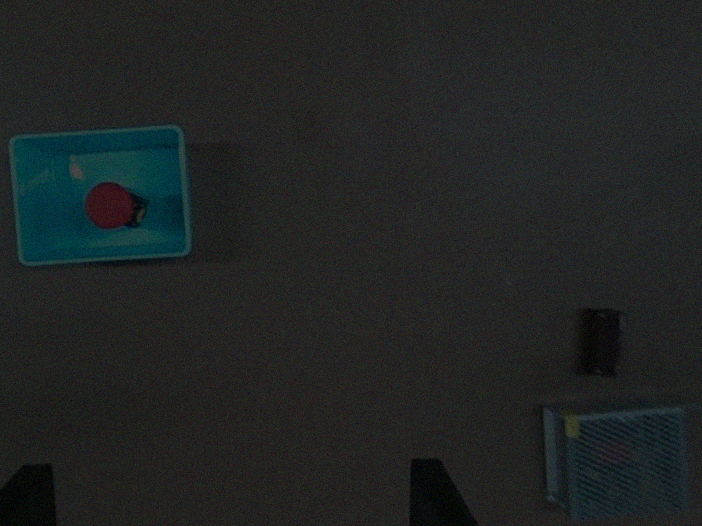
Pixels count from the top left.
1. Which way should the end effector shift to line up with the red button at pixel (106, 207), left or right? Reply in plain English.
Left.
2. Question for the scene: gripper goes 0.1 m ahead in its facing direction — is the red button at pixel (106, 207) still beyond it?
yes
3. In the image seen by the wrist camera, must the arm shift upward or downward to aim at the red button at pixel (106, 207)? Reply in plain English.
Should be up.
